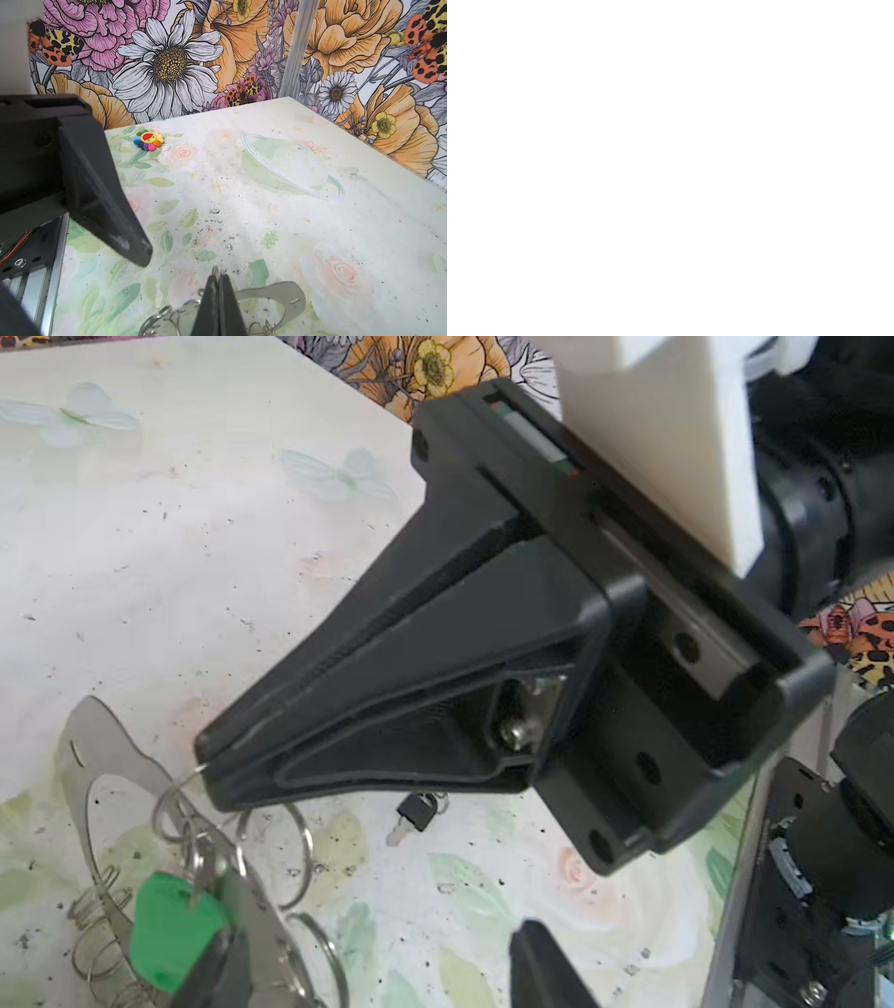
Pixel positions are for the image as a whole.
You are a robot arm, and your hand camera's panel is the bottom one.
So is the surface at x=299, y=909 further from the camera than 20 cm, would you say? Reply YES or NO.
YES
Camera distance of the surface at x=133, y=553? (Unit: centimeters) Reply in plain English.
In this image, the depth of the surface at x=133, y=553 is roughly 41.6 cm.
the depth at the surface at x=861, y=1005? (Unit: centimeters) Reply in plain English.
The z-distance from the camera to the surface at x=861, y=1005 is 38.6 cm.
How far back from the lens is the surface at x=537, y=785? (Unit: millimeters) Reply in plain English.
Looking through the camera, the surface at x=537, y=785 is about 165 mm away.
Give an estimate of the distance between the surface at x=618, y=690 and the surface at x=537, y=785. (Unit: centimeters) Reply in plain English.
The surface at x=537, y=785 lies at a distance from the surface at x=618, y=690 of about 3.9 cm.
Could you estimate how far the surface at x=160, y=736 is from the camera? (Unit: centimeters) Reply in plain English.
From the lens, the surface at x=160, y=736 is about 33.3 cm away.
